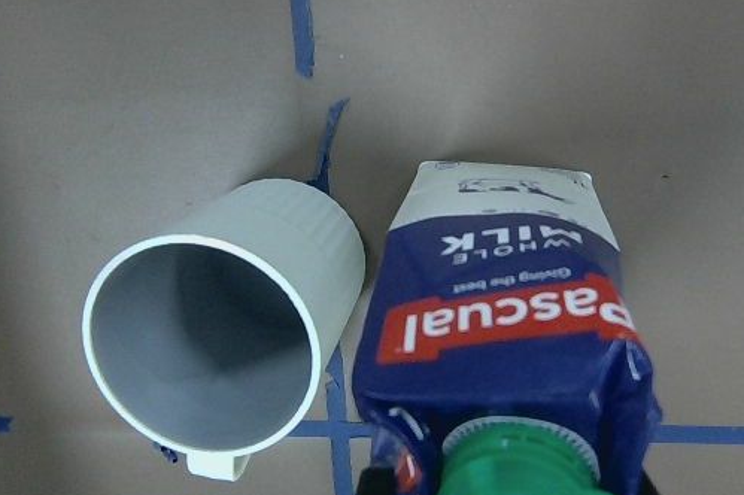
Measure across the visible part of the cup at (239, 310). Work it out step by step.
Actual size ≈ 11.8 cm
Endpoints: (122, 415), (347, 215)
Size in pixels = sqrt((347 - 122)^2 + (415 - 215)^2) = 301 px
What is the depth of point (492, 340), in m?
0.146
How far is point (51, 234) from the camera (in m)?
0.327
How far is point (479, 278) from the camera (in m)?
0.165
